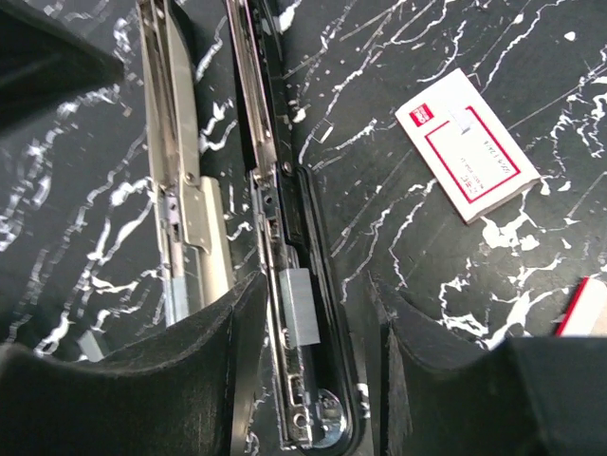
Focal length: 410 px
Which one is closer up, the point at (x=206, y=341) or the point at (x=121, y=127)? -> the point at (x=206, y=341)
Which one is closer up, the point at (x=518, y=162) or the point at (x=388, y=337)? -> the point at (x=388, y=337)
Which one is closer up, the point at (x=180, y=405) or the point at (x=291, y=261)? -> the point at (x=180, y=405)
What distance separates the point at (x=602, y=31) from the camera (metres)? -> 0.184 metres
